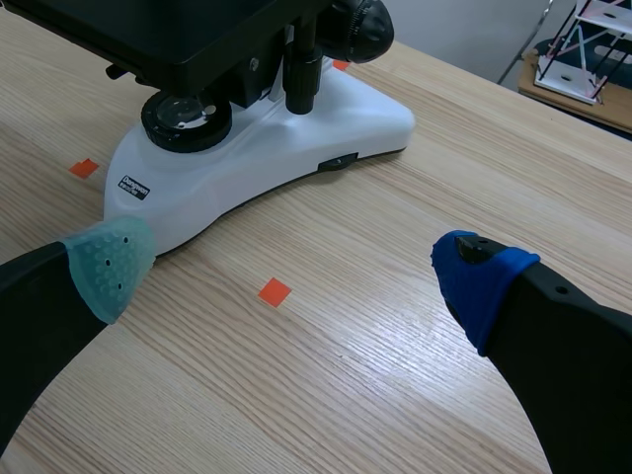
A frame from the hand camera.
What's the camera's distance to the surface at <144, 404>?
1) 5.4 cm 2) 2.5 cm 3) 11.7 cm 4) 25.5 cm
4
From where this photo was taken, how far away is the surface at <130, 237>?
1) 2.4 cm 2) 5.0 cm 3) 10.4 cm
3
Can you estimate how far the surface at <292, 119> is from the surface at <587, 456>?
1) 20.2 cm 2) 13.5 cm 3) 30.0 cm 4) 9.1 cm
3
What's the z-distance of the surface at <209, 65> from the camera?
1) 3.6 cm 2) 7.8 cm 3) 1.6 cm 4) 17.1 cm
4
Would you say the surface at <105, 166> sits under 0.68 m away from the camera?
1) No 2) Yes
2
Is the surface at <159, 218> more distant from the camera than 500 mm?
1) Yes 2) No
2
